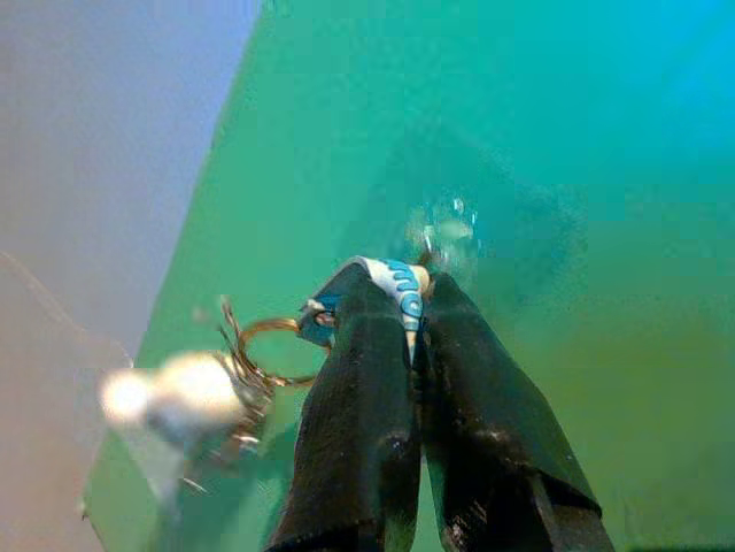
Query: Find the distance between the spot at (527, 293) and the camera. (in mm)
Result: From where the picture was taken, the spot at (527, 293) is about 107 millimeters away.
Query: Find the distance between the spot at (226, 109) and the camera. (in mm)
Result: From where the picture was taken, the spot at (226, 109) is about 162 millimeters away.
Query: Find the distance between the spot at (320, 60) and the camera. (in mm)
Result: From where the picture was taken, the spot at (320, 60) is about 134 millimeters away.
Query: Find the distance between the spot at (643, 183) and the camera. (in mm)
Result: From where the picture was taken, the spot at (643, 183) is about 93 millimeters away.
Query: Find the distance between the spot at (57, 286) and the camera. (in mm)
Result: From where the picture was taken, the spot at (57, 286) is about 266 millimeters away.
Query: Find the distance between the spot at (533, 198) and the camera. (in mm)
Result: From where the picture was taken, the spot at (533, 198) is about 104 millimeters away.
